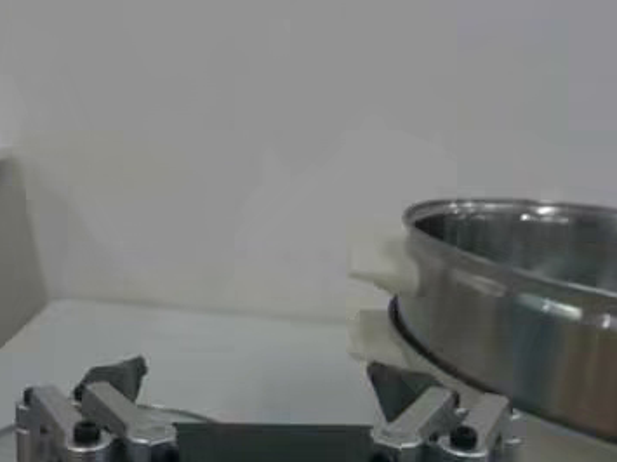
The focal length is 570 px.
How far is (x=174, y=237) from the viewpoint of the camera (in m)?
0.754

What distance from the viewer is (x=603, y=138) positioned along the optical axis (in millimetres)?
734

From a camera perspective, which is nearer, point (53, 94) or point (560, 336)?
point (560, 336)

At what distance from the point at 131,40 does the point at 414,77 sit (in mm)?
357

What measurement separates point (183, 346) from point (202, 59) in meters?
0.356

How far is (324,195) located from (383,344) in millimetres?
353

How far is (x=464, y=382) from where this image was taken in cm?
34.4

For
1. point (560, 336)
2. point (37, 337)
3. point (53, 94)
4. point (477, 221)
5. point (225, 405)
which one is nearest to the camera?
point (560, 336)

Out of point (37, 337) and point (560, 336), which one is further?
point (37, 337)

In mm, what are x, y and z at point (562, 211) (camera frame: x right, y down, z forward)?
(215, -17, 520)

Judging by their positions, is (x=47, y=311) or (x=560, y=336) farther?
(x=47, y=311)

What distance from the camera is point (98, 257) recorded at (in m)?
0.758

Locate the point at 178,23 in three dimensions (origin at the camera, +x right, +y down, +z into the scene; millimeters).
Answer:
(-164, -260, 701)

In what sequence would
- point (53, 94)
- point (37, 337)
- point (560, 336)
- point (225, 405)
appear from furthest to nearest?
point (53, 94) > point (37, 337) > point (225, 405) > point (560, 336)

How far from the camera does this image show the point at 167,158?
2.405 ft

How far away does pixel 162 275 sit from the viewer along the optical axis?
764 millimetres

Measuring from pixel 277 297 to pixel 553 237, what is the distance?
37.0cm

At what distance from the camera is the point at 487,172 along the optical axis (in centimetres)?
74.4

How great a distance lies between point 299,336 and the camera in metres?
0.724

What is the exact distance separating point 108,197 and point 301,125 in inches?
10.73

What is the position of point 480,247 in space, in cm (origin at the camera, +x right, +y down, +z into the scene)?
(14.5, 1.4, 51.2)

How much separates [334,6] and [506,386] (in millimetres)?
524

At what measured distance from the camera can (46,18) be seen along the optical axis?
27.36 inches
